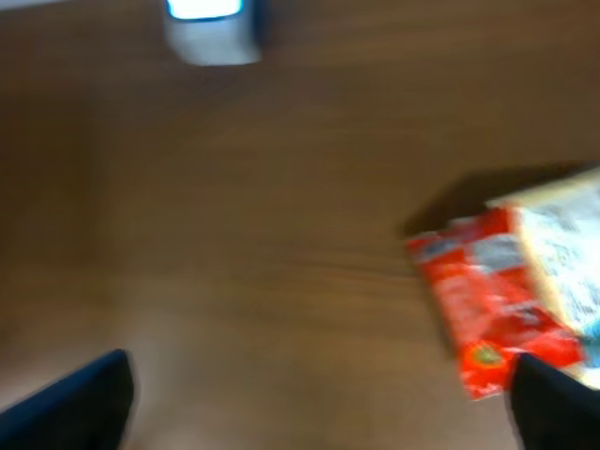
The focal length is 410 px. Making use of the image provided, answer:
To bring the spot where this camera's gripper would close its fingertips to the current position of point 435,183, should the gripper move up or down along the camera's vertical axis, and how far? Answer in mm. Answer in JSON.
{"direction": "up", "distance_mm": 82}

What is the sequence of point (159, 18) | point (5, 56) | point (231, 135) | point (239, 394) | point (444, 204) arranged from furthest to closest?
point (5, 56) → point (159, 18) → point (231, 135) → point (239, 394) → point (444, 204)

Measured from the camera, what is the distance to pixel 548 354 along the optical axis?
0.34m

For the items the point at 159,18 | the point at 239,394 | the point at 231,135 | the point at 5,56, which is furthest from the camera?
the point at 5,56

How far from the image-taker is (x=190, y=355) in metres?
0.52

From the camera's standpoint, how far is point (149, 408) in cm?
52.7

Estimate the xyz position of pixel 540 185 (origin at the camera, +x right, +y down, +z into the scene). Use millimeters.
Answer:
(260, -42, 423)

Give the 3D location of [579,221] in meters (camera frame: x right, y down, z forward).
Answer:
(0.253, -0.003, 0.352)

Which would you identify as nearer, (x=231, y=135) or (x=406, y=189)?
(x=406, y=189)

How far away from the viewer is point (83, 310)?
0.58 m

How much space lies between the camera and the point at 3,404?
599 millimetres

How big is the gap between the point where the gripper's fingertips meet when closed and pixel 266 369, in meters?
0.42

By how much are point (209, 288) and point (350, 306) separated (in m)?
0.18

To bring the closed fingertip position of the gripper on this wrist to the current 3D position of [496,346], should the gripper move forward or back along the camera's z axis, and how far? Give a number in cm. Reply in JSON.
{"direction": "forward", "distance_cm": 25.9}

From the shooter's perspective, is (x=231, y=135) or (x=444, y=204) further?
(x=231, y=135)

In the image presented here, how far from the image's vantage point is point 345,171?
493 mm

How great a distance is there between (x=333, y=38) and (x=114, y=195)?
1.234 ft

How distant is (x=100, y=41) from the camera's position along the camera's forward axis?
64.8cm

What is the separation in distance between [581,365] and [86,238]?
0.62 metres

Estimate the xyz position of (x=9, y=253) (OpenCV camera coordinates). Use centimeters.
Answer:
(-44.4, 4.3, 64.0)

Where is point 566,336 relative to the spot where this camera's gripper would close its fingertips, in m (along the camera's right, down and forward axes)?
(0.221, 0.060, 0.235)

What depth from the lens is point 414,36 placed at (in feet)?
1.61

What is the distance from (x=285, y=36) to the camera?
0.55 meters

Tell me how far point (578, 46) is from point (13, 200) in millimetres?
806

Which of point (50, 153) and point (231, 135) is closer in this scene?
point (231, 135)

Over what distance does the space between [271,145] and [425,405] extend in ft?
1.17

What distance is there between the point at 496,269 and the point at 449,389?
15.1 centimetres
